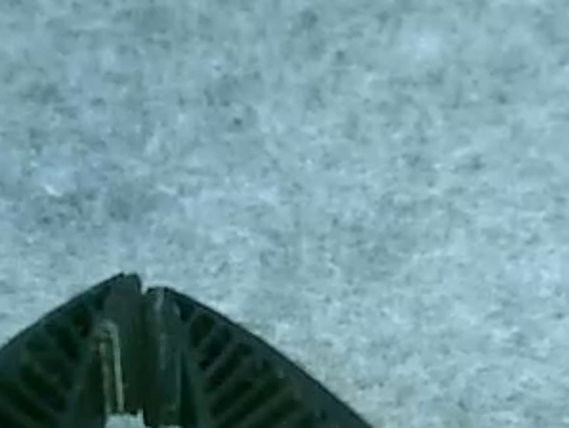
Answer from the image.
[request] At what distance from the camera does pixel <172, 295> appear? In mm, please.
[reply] 126 millimeters
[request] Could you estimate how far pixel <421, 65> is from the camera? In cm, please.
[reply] 11.6 centimeters
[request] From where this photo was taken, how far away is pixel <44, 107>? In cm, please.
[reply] 11.6 centimeters
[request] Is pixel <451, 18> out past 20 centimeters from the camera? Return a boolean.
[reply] False
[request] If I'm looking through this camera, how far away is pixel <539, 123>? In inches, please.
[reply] 4.8 inches
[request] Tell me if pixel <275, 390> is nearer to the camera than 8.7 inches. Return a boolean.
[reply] True
